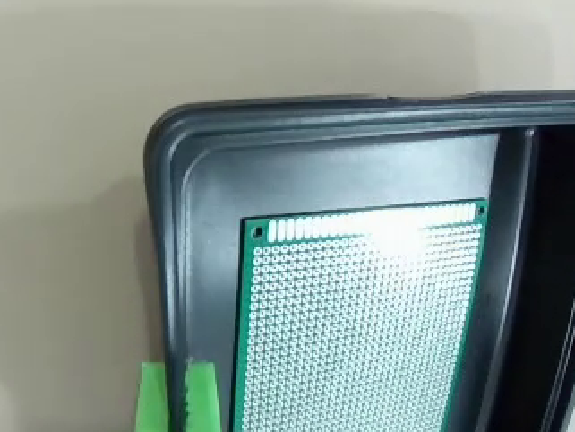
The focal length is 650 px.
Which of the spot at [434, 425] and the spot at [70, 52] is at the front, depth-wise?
the spot at [70, 52]
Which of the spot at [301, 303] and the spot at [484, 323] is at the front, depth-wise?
the spot at [301, 303]
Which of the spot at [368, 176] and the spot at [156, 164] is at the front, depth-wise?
the spot at [156, 164]
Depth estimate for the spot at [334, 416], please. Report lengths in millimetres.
174 millimeters
